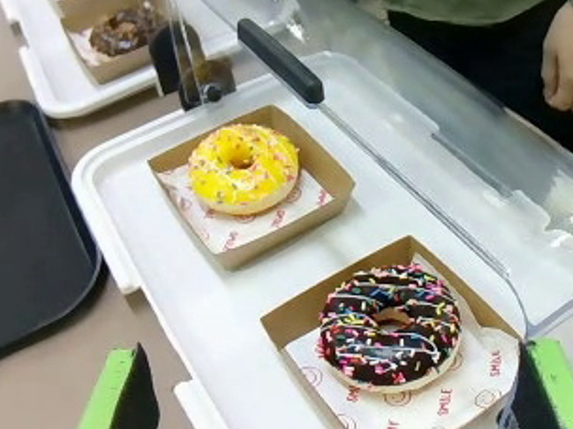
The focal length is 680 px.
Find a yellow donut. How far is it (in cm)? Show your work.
Location: (245, 166)
Opposite edges: (189, 169), (298, 169)
Size in the image = 298 - 189 = 109 px
Actual size ≈ 9.2 cm
Depth = focal length * actual size / size in the image = 680 * 9.2 / 109 = 57.4 cm
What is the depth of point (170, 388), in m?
0.445
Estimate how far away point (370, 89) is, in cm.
53.7
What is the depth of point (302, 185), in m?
0.582
